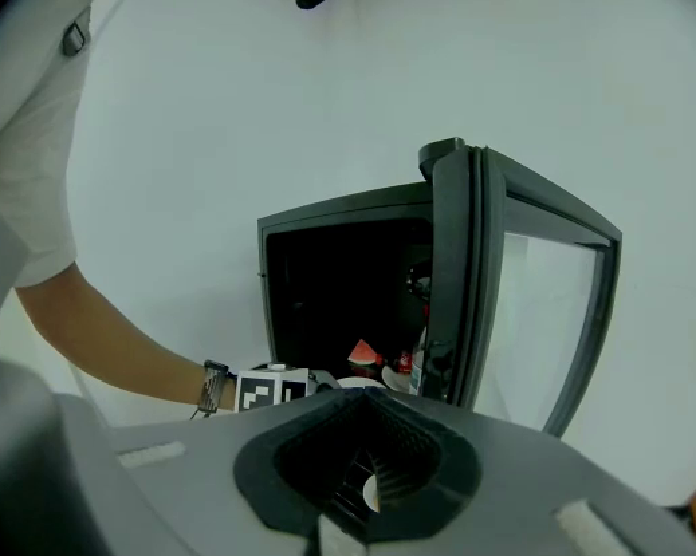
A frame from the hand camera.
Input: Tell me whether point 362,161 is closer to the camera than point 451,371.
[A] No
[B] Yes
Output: [A] No
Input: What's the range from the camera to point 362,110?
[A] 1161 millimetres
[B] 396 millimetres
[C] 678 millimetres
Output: [C] 678 millimetres
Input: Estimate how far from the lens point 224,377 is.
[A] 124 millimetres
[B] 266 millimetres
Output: [B] 266 millimetres
